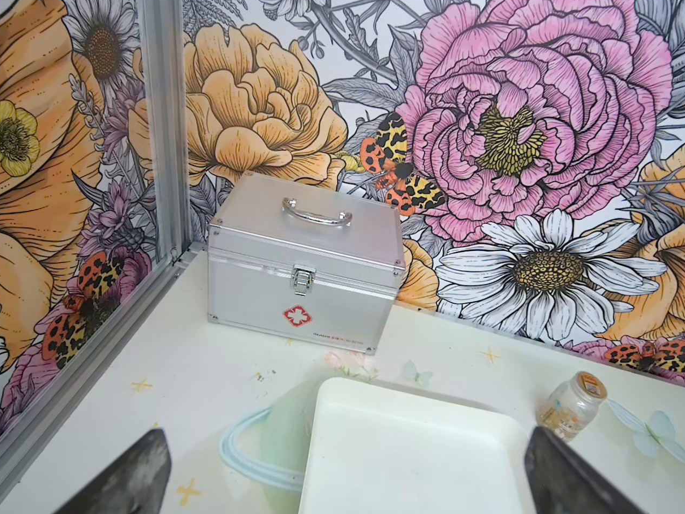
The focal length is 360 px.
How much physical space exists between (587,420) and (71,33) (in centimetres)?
73.4

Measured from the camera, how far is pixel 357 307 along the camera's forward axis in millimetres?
498

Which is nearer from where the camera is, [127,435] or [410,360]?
[127,435]

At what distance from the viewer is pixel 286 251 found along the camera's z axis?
0.460 meters

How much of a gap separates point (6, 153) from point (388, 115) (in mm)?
425

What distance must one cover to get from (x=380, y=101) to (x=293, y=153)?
0.507 ft

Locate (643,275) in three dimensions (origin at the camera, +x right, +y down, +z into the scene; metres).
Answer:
(0.483, 0.027, 0.567)

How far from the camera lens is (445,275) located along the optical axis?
636mm

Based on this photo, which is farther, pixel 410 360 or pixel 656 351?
pixel 656 351

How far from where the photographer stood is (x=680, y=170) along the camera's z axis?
1.564 ft

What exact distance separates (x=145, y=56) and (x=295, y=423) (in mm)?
484

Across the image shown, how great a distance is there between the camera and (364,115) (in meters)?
0.518

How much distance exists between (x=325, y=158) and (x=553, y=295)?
446 mm

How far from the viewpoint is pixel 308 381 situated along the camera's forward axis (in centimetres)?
49.8

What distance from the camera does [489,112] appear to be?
486 mm

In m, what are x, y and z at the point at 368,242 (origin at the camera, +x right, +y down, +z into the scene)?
(0.036, -0.019, 0.490)

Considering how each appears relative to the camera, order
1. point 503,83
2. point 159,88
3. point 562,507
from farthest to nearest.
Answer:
1. point 159,88
2. point 503,83
3. point 562,507

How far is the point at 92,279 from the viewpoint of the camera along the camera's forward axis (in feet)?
1.658

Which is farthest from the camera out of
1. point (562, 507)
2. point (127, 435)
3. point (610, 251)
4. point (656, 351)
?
point (656, 351)

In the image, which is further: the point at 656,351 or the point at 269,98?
the point at 656,351

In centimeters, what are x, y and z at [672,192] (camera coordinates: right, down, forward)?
(46.5, -8.5, 49.3)

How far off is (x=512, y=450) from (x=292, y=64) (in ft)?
1.855

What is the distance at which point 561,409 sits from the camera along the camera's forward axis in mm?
485
